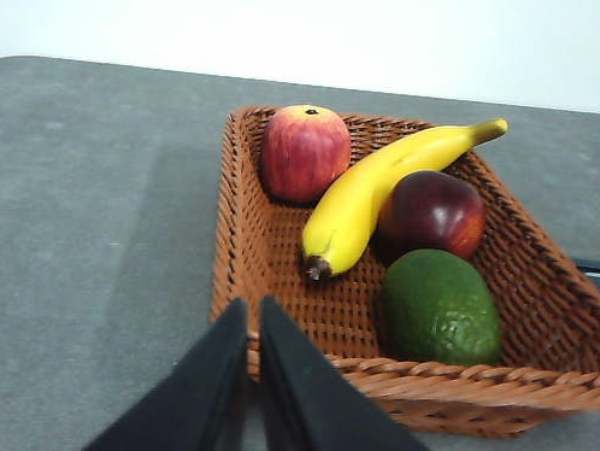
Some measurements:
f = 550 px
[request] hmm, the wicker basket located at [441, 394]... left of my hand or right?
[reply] right
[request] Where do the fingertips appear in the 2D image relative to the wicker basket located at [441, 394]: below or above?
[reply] above
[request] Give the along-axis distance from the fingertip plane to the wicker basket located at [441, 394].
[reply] 0.07 metres
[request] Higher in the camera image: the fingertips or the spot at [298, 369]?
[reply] the fingertips
